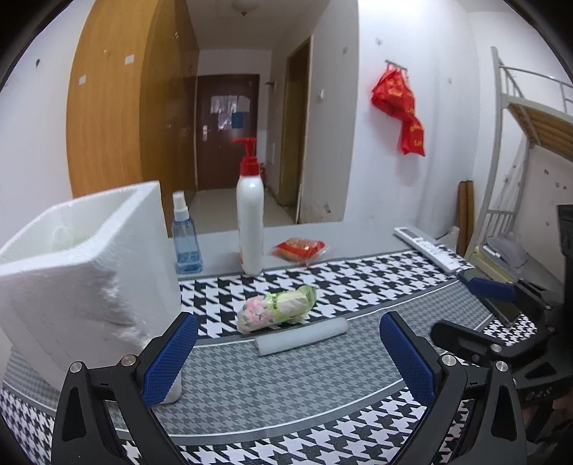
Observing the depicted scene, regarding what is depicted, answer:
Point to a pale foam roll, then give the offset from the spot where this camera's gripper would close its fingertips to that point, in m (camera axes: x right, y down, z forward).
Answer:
(302, 337), offset (0.016, 0.062, 0.097)

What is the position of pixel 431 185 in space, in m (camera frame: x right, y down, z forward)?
(1.200, -0.531, 1.516)

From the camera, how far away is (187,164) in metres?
2.608

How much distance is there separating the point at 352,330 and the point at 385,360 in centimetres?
5.7

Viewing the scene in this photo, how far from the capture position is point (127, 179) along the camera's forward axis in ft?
3.299

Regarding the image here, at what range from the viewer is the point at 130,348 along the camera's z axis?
0.102m

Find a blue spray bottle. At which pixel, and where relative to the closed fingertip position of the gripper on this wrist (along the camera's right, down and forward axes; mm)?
(186, 243), offset (-154, -43, 179)

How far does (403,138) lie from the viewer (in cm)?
121.4

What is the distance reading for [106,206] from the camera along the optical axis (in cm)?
18.2

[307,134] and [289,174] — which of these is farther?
[289,174]

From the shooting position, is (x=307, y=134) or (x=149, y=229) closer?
(x=149, y=229)

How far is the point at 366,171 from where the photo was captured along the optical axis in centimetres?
130.8

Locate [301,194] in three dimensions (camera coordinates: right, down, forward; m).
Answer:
(0.129, -0.543, 2.136)

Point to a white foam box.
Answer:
[82,271]

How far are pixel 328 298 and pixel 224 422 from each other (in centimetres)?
20.9

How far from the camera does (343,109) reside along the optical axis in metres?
1.213

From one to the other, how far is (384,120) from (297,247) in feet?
4.216

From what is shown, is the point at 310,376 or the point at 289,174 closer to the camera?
the point at 310,376

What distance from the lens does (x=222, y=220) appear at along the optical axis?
2.421 m

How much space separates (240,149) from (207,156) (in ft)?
1.840

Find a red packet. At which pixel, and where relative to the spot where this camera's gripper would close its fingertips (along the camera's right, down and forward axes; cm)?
(300, 249), offset (2.1, -3.4, 23.8)

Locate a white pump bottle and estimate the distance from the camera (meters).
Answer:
(249, 229), 0.295 meters

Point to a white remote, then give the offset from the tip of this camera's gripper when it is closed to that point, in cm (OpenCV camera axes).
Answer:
(425, 246), offset (29.7, -3.9, 27.9)
